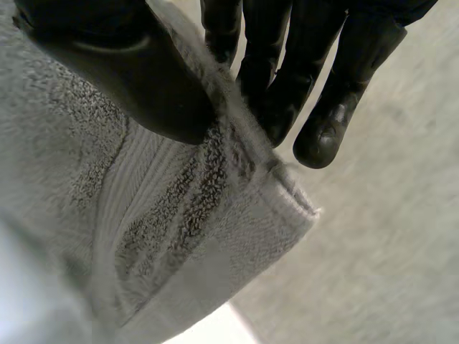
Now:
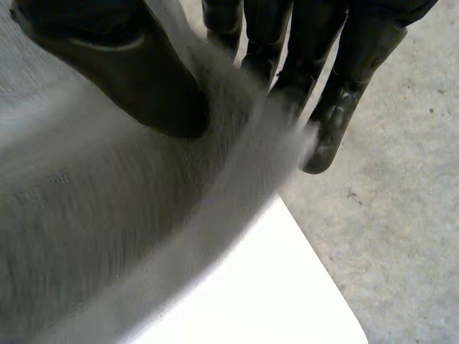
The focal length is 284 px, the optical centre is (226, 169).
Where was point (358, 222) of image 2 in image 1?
[268, 294]
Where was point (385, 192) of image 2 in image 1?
[281, 272]
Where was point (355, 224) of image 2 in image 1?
[266, 296]
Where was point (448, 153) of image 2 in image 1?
[312, 244]
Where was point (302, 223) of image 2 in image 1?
[231, 299]
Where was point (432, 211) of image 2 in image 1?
[310, 282]
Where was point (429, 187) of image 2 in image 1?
[305, 266]
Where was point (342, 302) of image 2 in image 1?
out of view
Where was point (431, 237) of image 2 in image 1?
[312, 300]
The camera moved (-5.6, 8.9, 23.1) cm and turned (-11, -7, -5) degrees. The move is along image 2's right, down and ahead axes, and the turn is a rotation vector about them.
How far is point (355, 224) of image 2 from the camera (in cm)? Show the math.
Same point in image 1: (266, 296)
Lens distortion: small
With the camera's turn undone = (266, 296) rotated by (11, 7, 5) degrees = (290, 241)
Parallax in x = 290 - 355 = -65 px
Pixels from centre = 290 - 226 = 64 px
Depth = (focal length * move right - pixels from centre * move ahead) / parallax = (284 * (-5.6) - 64 * 23.1) / (-65) = (-1590.4 - 1478.4) / (-65) = -3068.8 / (-65) = 47.2 cm
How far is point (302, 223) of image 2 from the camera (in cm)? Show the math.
Same point in image 1: (231, 299)
Lens distortion: small
With the camera's turn undone = (231, 299) rotated by (11, 7, 5) degrees = (256, 240)
Parallax in x = 256 - 302 = -46 px
Pixels from centre = 256 - 226 = 30 px
Depth = (focal length * move right - pixels from centre * move ahead) / parallax = (284 * (-5.6) - 30 * 23.1) / (-46) = (-1590.4 - 693) / (-46) = -2283.4 / (-46) = 49.6 cm
